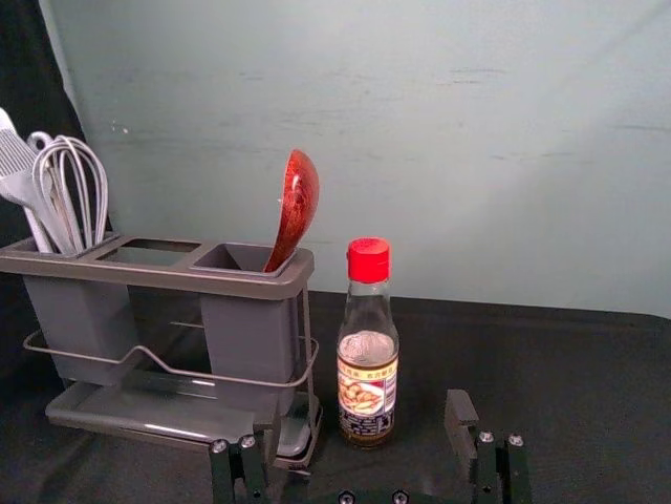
How far is the red cap from where the picture was taken? I need it in m. Estimated at 0.268 m.
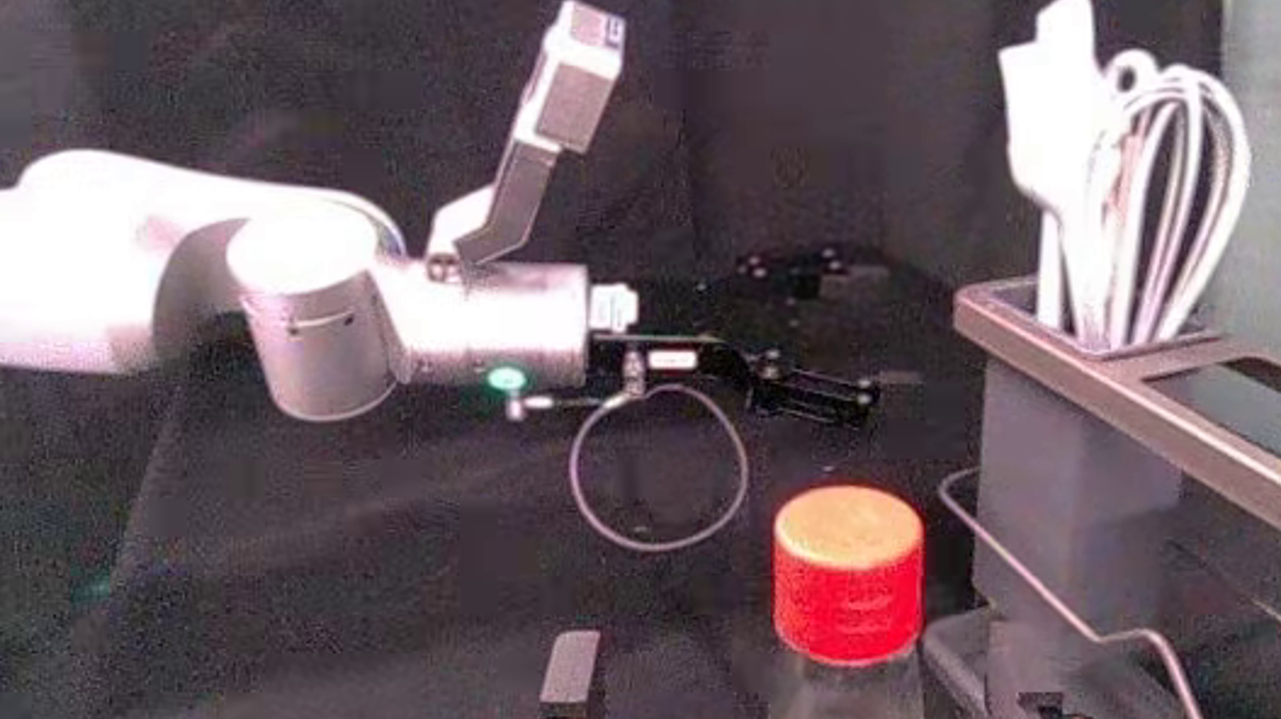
How far is the red cap from where the picture was taken? I need it in m. Estimated at 0.181 m.
